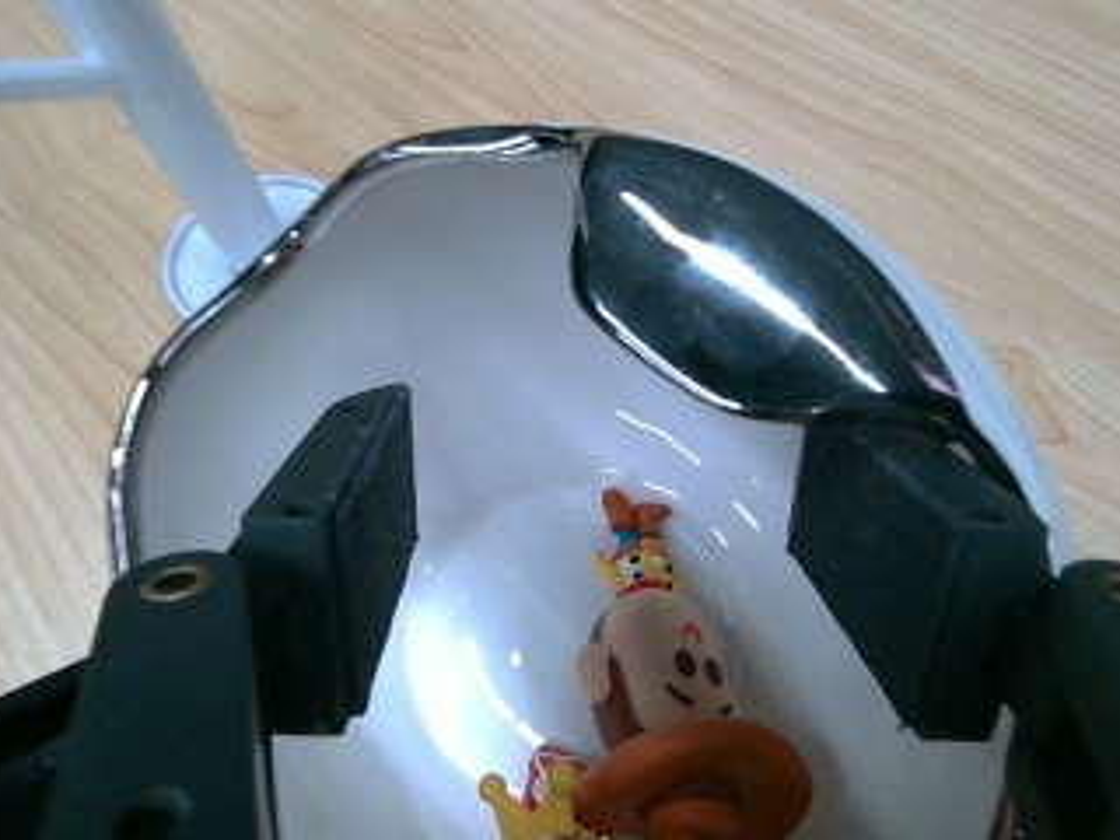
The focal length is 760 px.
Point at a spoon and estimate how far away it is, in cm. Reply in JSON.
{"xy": [722, 292], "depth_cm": 7.9}
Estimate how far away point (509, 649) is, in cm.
16.7
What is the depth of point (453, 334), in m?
0.147
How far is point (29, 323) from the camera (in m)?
0.240
